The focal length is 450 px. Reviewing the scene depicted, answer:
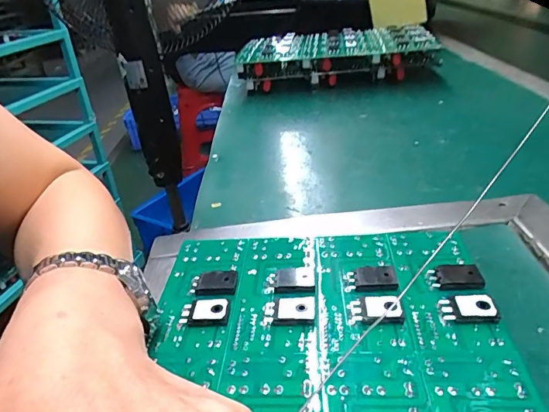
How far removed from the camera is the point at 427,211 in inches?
13.40

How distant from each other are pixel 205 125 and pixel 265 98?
2.261 meters

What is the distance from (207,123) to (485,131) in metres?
2.494

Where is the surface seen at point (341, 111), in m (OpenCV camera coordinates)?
(0.092, -0.129, 0.609)

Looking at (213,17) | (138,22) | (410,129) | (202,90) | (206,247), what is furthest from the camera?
(202,90)

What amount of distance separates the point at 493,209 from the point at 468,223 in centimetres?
2.7

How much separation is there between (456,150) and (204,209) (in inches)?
10.26

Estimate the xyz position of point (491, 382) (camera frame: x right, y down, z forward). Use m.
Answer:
(0.091, 0.074, 0.188)

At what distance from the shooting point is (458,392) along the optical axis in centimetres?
18.5

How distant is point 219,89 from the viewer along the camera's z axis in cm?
210.8

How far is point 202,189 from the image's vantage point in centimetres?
41.9

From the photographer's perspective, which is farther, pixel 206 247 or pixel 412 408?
pixel 206 247

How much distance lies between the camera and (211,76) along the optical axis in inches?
81.94

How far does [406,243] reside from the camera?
276 millimetres

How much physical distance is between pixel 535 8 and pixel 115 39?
1278mm

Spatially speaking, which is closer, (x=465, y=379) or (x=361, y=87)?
(x=465, y=379)

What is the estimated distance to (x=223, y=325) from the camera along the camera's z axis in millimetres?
228

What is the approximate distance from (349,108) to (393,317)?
43.4cm

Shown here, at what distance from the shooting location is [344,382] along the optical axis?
0.193 metres

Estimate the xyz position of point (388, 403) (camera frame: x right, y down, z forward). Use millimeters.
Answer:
(47, 81, 183)

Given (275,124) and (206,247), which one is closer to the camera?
(206,247)

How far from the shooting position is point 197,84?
2.206 m

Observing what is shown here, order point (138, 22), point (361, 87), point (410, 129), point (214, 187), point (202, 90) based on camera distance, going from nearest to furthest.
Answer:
point (214, 187) < point (410, 129) < point (361, 87) < point (138, 22) < point (202, 90)
